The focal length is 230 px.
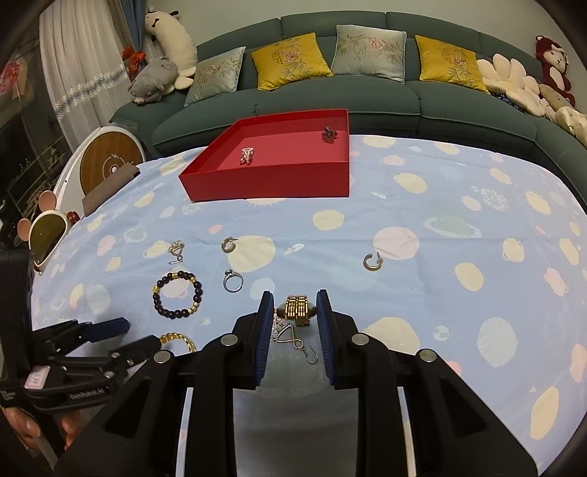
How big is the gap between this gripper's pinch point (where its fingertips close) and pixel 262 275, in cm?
8.6

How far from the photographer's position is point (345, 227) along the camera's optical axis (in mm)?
232

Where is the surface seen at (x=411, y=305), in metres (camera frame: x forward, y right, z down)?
(0.160, 0.096, 0.055)

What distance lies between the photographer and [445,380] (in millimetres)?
48

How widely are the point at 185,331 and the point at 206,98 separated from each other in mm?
1427

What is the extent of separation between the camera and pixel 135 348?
0.419 feet

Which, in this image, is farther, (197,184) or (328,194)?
(197,184)

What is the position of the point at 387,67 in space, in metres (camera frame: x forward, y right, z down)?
(0.849, 0.486, -0.883)

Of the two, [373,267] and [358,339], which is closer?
[358,339]

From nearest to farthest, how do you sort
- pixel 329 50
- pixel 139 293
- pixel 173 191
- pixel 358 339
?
pixel 358 339 → pixel 139 293 → pixel 173 191 → pixel 329 50

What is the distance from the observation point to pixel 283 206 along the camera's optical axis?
0.902 feet

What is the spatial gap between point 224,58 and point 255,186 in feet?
4.558

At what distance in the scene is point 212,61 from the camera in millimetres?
1082

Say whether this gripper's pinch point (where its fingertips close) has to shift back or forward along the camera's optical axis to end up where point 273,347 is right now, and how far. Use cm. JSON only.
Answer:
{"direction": "forward", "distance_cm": 3.0}

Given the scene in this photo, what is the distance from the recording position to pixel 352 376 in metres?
0.063

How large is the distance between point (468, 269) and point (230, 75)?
146.1 cm

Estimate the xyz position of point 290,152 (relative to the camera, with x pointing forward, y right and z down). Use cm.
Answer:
(37.7, -0.6, -14.9)

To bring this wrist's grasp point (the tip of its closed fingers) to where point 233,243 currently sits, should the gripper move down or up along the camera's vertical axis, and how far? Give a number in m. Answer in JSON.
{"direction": "up", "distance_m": 0.030}

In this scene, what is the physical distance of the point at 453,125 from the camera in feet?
2.147

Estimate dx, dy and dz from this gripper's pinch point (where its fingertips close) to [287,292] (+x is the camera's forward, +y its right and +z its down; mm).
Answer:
(62, -6, 11)

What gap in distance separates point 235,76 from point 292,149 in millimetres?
1127

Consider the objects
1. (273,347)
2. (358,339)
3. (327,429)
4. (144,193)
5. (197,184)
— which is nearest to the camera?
(358,339)

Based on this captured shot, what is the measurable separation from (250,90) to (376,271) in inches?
48.74

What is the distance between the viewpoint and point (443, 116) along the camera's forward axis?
651 mm

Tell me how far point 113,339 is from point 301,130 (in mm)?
480

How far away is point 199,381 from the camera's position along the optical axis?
52mm
